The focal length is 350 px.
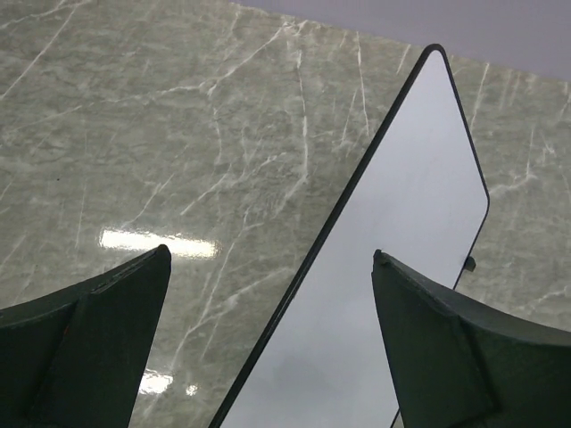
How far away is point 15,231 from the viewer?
0.42 meters

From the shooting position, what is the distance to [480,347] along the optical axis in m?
0.07

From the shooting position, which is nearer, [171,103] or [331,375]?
[331,375]

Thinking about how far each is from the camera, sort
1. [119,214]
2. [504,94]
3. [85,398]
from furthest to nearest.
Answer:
[504,94]
[119,214]
[85,398]

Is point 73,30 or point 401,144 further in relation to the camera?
point 73,30

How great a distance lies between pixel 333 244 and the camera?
0.915 ft

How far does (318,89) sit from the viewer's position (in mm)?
532

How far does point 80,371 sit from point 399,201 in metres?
0.30

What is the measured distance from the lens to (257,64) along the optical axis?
52.1 cm

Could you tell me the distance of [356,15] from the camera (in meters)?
0.54

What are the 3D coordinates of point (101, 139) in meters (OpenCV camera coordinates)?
(-0.242, -0.102, 0.458)

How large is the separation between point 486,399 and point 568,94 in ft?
2.55

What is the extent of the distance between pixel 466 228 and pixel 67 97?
1.841ft

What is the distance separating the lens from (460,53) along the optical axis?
23.35 inches

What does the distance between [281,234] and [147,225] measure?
0.576ft

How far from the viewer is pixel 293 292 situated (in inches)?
10.30

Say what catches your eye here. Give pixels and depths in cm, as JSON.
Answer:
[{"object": "whiteboard", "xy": [401, 232], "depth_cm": 34.8}, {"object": "table", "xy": [178, 116], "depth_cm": 48.4}, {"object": "lilac wall", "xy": [428, 22], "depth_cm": 53.8}]

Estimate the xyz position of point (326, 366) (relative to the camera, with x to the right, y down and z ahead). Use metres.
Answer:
(0.037, 0.130, 0.303)
